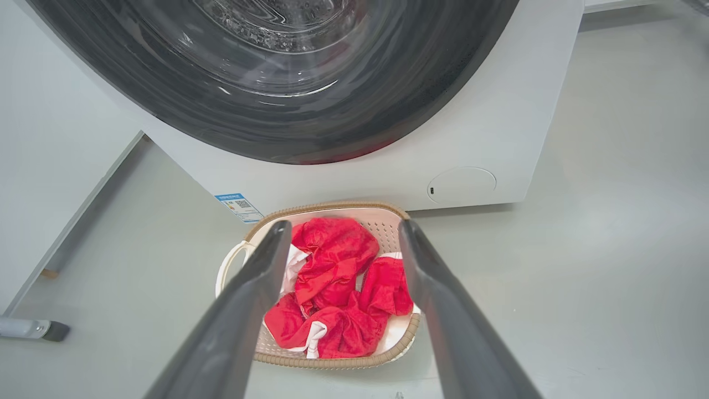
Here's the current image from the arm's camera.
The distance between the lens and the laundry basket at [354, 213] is 46 cm.
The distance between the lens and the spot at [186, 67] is 35 cm.
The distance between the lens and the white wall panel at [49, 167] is 81 cm.
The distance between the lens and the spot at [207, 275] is 68 cm.
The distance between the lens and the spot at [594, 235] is 46 cm.
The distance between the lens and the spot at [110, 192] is 108 cm.
